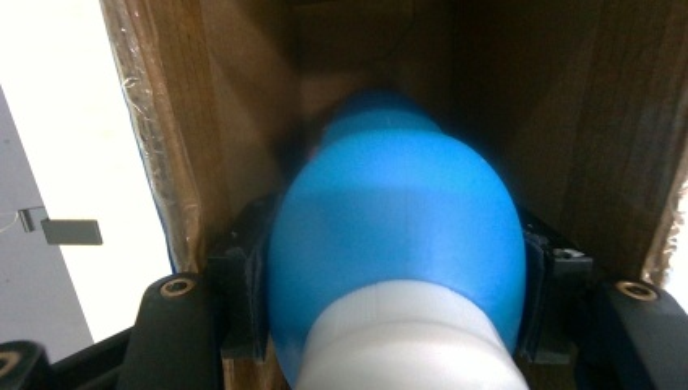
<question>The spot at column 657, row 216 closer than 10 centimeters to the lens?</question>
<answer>yes</answer>
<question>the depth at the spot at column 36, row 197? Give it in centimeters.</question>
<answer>27.0</answer>
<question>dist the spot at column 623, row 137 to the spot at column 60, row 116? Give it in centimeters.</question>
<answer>31.1</answer>
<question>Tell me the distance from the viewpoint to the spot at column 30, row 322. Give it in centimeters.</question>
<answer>31.6</answer>
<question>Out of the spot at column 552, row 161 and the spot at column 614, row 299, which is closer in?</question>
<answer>spot at column 614, row 299</answer>
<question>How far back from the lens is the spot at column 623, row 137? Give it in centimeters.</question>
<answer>7.5</answer>
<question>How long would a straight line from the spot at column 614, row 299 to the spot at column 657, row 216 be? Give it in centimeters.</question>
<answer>2.1</answer>
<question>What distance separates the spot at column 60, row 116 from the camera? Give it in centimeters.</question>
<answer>24.4</answer>
